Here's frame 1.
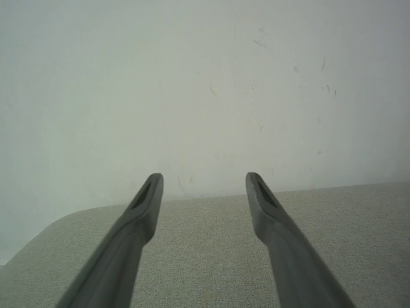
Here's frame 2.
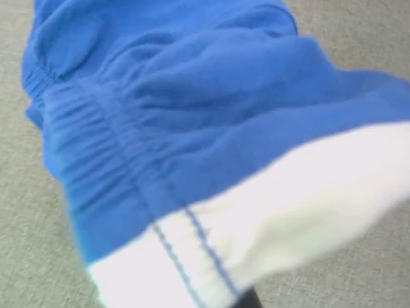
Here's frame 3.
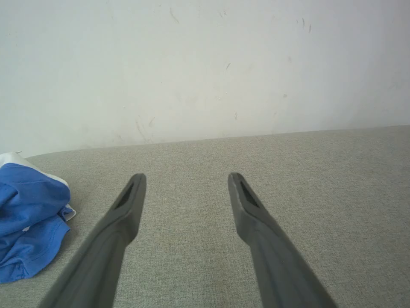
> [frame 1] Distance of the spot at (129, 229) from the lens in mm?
78 mm
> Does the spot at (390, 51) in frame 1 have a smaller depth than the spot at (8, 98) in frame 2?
No
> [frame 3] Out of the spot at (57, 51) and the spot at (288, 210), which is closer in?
The spot at (288, 210)
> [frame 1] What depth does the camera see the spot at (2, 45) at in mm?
476 mm
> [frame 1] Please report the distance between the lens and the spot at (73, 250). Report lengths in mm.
371 mm
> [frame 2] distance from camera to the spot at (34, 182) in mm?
150 mm
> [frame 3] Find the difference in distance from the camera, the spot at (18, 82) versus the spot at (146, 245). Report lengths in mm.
217 mm
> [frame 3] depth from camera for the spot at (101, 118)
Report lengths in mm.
542 mm
